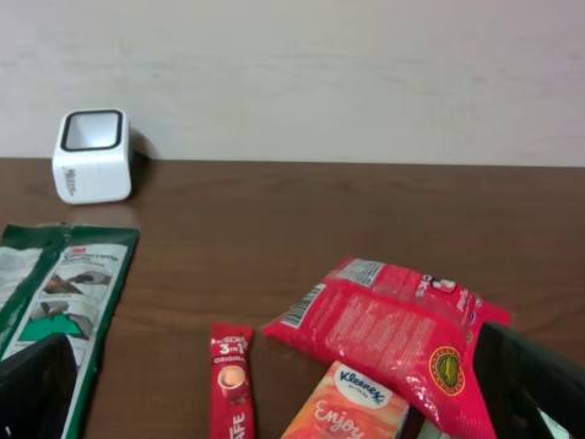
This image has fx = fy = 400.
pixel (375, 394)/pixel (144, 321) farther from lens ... pixel (144, 321)
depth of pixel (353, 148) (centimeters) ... 60.5
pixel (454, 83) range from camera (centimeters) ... 55.9
